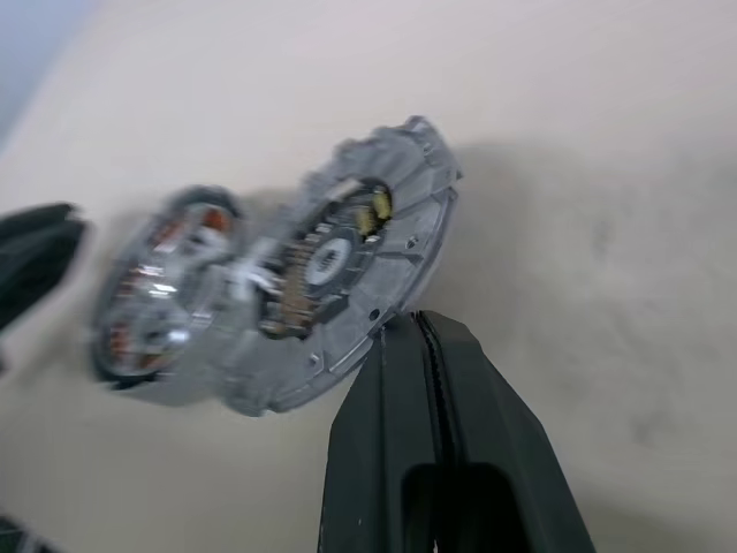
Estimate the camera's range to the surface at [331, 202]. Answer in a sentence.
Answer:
The depth of the surface at [331, 202] is 135 millimeters.
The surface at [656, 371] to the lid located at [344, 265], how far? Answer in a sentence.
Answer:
distance from the surface at [656, 371] to the lid located at [344, 265] is roughly 81 millimeters
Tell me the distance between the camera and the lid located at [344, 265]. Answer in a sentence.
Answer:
In this image, the depth of the lid located at [344, 265] is roughly 125 millimeters.
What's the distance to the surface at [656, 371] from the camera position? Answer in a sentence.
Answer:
In this image, the depth of the surface at [656, 371] is roughly 106 millimeters.
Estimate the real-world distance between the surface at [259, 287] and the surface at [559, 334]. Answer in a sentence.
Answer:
Between the surface at [259, 287] and the surface at [559, 334], the distance is 82 millimeters.
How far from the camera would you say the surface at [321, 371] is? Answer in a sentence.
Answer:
The depth of the surface at [321, 371] is 115 millimeters.
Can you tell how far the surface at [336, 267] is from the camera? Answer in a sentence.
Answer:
From the viewpoint of this photo, the surface at [336, 267] is 126 millimeters away.
